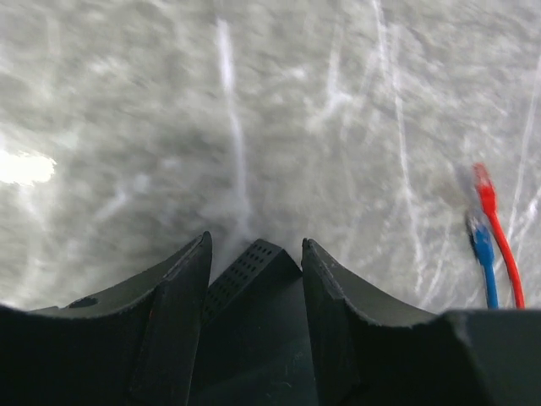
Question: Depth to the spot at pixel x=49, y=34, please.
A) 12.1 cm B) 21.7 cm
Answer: A)

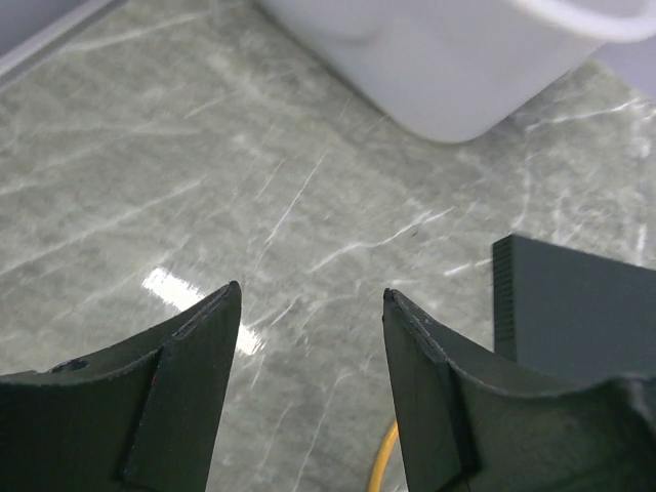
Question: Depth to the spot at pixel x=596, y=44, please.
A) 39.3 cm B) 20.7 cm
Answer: B)

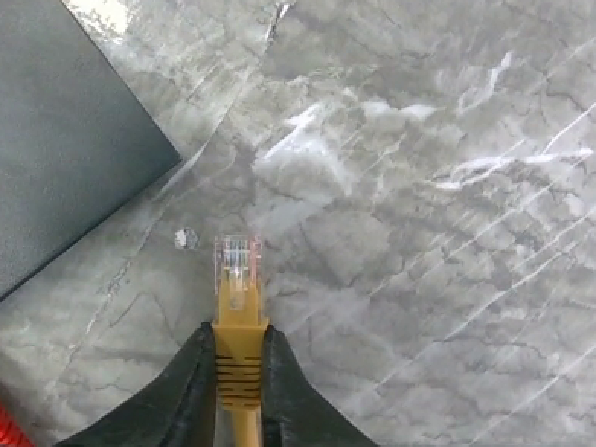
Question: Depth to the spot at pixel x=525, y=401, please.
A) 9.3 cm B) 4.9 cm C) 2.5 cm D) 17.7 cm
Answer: D)

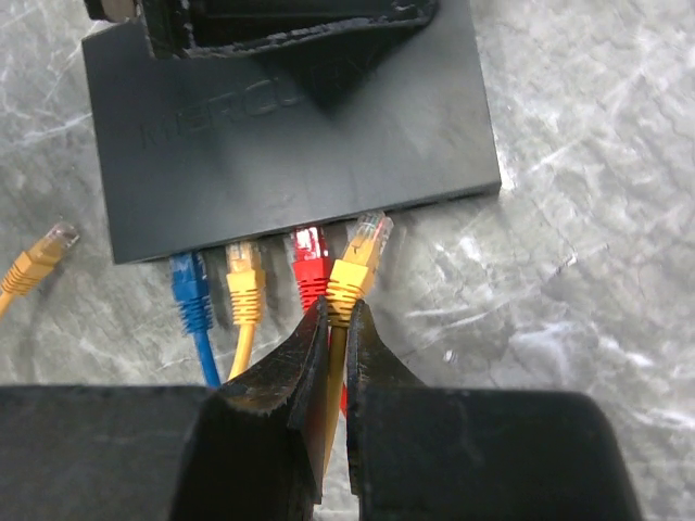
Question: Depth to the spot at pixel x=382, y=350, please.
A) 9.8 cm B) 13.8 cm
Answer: A)

